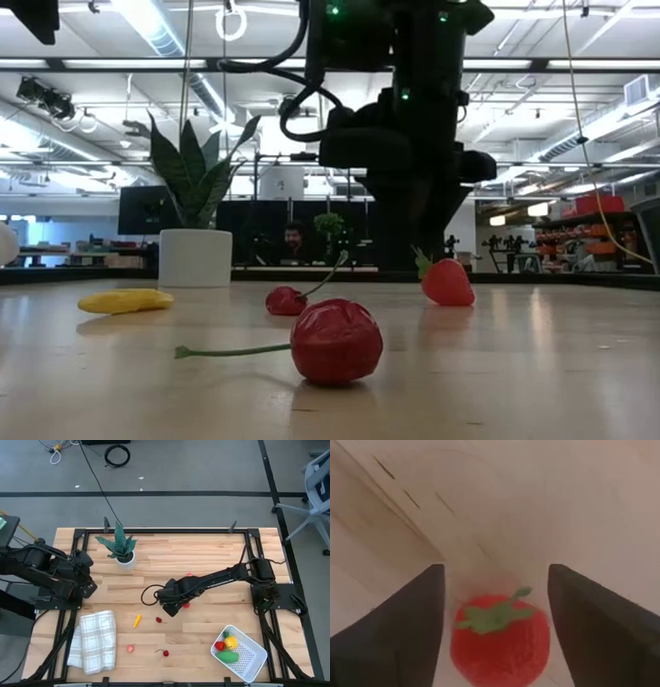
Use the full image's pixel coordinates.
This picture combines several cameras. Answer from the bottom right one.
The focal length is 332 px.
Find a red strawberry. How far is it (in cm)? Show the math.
Location: (501, 638)
Opposite edges: (451, 653), (549, 635)
Apparent span = sqrt((549 - 451)^2 + (653 - 635)^2) = 100 px
Real span ≈ 3.6 cm
Distance from the camera = focal length * real span / apparent span = 332 * 3.6 / 100 = 12.0 cm
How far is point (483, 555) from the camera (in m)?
0.146
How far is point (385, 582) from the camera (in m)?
0.142
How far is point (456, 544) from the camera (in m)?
0.143
